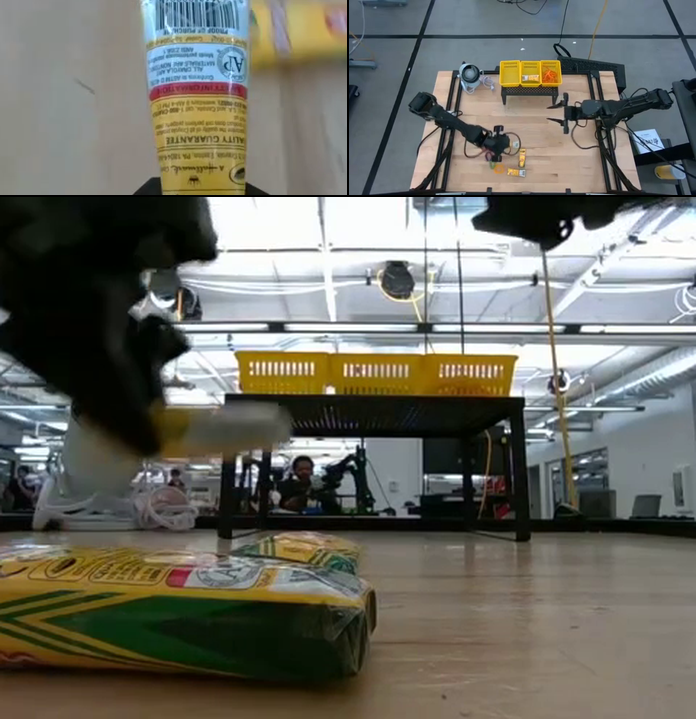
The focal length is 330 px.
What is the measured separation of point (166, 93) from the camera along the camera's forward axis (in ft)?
0.28

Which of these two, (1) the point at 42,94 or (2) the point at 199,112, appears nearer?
(2) the point at 199,112

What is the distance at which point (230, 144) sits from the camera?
0.270ft

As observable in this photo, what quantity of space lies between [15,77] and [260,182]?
14.6 centimetres

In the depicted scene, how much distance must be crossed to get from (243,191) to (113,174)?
9.7cm

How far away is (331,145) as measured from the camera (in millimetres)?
165

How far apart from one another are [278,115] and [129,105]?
0.08m

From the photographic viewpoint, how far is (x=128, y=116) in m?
0.17

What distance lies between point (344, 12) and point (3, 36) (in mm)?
185

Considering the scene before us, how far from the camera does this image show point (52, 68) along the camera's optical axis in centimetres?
18.7

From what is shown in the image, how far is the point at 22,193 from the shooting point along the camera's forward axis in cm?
16.6

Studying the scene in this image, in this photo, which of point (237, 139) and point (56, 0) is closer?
point (237, 139)

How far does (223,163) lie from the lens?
0.08m

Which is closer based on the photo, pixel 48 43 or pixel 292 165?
pixel 292 165

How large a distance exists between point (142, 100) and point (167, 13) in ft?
0.30

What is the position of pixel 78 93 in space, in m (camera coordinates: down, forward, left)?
(-0.002, 0.181, 0.052)

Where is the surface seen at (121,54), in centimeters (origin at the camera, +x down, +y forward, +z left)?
(-2.4, 18.7, 2.9)

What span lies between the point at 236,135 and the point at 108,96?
110 millimetres

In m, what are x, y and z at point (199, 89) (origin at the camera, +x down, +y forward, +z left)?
(-0.002, 0.083, -0.006)

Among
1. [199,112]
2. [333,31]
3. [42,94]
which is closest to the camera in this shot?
[199,112]

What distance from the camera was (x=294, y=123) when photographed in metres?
0.17

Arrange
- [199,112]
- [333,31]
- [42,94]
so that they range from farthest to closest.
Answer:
[42,94] > [333,31] > [199,112]

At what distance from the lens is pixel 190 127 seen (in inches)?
3.24
